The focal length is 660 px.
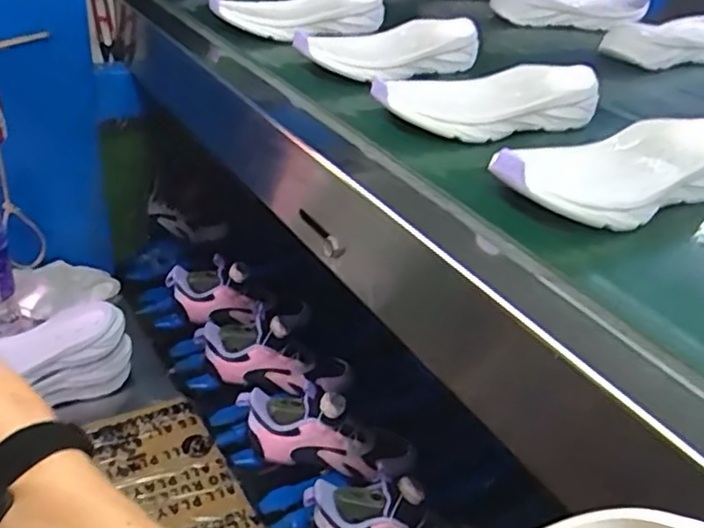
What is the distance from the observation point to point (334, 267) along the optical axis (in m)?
0.50

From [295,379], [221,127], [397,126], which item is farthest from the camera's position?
[295,379]

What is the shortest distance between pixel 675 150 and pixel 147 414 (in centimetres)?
57.9

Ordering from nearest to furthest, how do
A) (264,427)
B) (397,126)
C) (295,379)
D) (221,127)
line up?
(397,126) → (221,127) → (264,427) → (295,379)

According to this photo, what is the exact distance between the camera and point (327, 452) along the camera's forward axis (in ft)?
2.38

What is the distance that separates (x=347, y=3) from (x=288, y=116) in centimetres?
29.5

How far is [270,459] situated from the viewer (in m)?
0.73

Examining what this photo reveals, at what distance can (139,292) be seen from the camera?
972 millimetres

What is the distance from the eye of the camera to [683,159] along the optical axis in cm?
50.8

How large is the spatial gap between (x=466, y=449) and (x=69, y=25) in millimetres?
709

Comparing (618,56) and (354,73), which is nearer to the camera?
(354,73)

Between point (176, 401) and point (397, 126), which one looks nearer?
point (397, 126)

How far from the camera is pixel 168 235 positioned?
111.3 centimetres

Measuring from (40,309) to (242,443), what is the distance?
1.094 feet

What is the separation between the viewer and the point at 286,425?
2.371ft

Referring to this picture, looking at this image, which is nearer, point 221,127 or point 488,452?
point 221,127

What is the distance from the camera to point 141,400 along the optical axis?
0.76 m

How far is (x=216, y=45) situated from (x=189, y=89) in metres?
0.06

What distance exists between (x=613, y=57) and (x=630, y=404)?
57.0 cm

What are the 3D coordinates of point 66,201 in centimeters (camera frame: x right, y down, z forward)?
(-38.4, -8.3, 85.7)

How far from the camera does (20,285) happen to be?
0.84m

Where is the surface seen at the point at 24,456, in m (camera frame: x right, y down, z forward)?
(-0.159, 0.093, 0.298)

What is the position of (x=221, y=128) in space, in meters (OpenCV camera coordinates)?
(-0.124, -0.127, 0.625)
